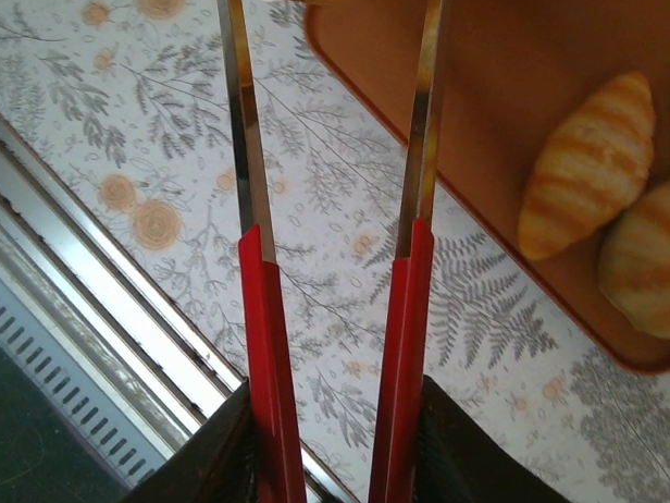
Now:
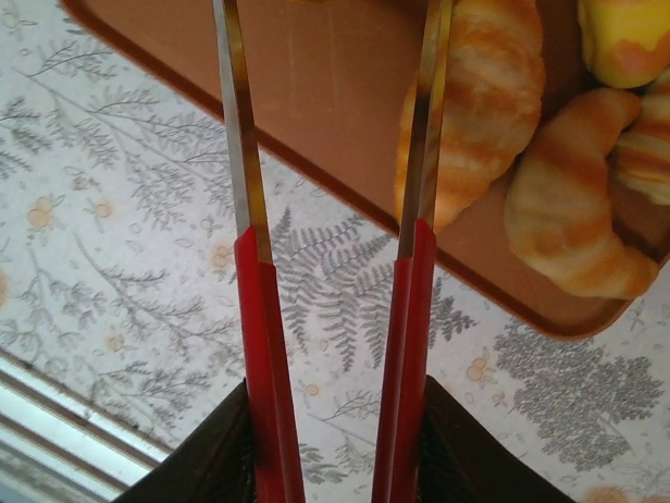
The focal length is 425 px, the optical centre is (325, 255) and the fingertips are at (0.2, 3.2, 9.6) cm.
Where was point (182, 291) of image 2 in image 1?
[322, 266]
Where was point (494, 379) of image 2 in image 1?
[566, 401]
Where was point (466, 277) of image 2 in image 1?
[557, 303]
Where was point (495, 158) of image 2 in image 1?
[609, 206]
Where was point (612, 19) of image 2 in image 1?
out of view
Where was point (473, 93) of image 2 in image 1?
[604, 153]
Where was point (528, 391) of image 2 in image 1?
[593, 419]
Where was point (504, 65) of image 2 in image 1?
[627, 140]
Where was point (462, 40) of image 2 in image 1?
[598, 116]
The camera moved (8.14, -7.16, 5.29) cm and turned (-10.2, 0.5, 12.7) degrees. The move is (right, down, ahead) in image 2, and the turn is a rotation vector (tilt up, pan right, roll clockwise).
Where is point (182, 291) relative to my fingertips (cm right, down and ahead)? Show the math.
Same point in image 1: (322, 266)
Lens distortion: small
Corrected for the turn = (322, 266) rotated by (10.2, -0.5, -12.7) degrees = (312, 191)
Parallax in x = 312 - 182 = 130 px
Pixels from centre = 312 - 325 = -13 px
Depth = (focal length * move right - pixels from centre * move ahead) / parallax = (425 * 8.14 - (-13) * 5.29) / 130 = (3459.5 - (-68.77)) / 130 = 3528.27 / 130 = 27.1 cm
Right of the camera = (x - centre x) * depth / focal length = (182 - 325) * 27.1 / 425 = -9.1 cm
Down from the camera = (y - centre y) * depth / focal length = (291 - 255) * 27.1 / 425 = 2.3 cm
From the fingertips = (right, down, depth) - fingertips = (-9.1, 2.3, 27.1) - (0.2, 3.2, 9.6) = (-9.3, -0.9, 17.5) cm
Between the fingers? no
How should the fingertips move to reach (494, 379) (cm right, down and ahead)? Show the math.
Same point in image 1: (566, 401)
Lens distortion: small
Corrected for the turn = (566, 401) rotated by (10.2, -0.5, -12.7) degrees = (570, 268)
Parallax in y = 268 - 379 = -111 px
Pixels from centre = 268 - 255 = 13 px
Depth = (focal length * move down - pixels from centre * move ahead) / parallax = (425 * (-7.16) - 13 * 5.29) / (-111) = (-3043 - 68.77) / (-111) = -3111.77 / (-111) = 28.0 cm
Right of the camera = (x - centre x) * depth / focal length = (494 - 325) * 28.0 / 425 = 11.1 cm
Down from the camera = (y - centre y) * depth / focal length = (379 - 255) * 28.0 / 425 = 8.2 cm
From the fingertips = (right, down, depth) - fingertips = (11.1, 8.2, 28.0) - (0.2, 3.2, 9.6) = (10.9, 5.0, 18.4) cm
Between the fingers? no
